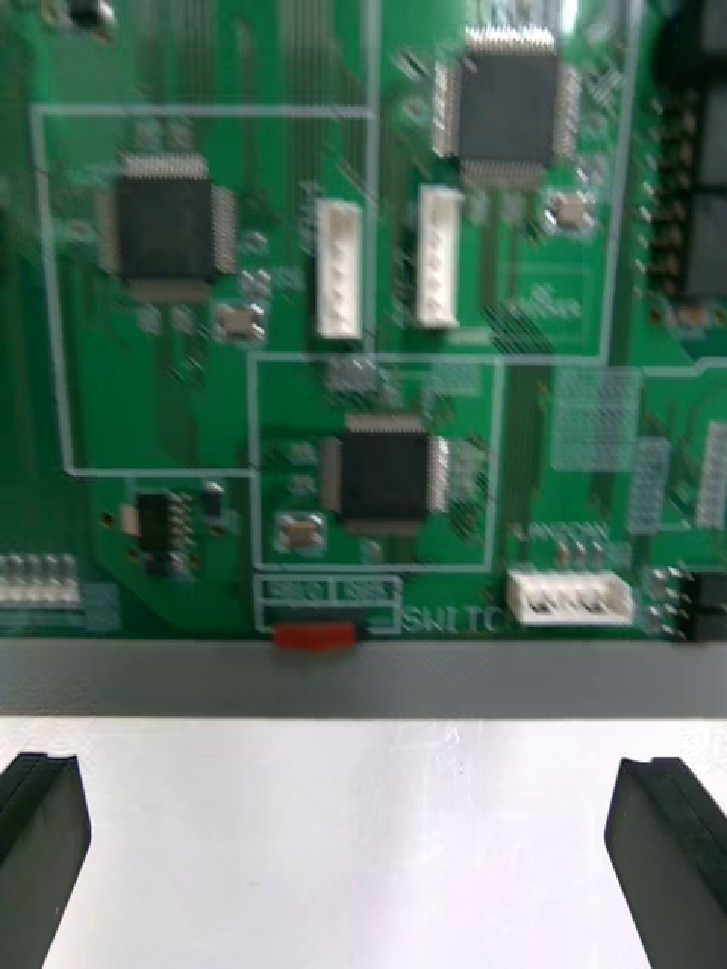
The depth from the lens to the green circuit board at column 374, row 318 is 6 centimeters.
